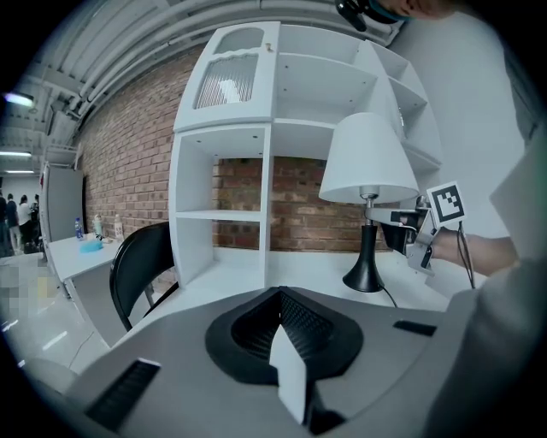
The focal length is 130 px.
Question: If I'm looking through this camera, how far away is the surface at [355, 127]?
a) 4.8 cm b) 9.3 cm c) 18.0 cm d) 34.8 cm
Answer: c) 18.0 cm

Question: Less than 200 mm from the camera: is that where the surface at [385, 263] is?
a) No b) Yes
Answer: a) No

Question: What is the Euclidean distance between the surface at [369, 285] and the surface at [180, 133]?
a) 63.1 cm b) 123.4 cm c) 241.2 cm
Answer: a) 63.1 cm

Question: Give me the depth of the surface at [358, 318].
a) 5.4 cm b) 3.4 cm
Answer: a) 5.4 cm

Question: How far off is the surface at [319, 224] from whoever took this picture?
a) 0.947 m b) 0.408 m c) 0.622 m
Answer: c) 0.622 m

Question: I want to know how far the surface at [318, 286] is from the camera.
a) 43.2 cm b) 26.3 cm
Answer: a) 43.2 cm

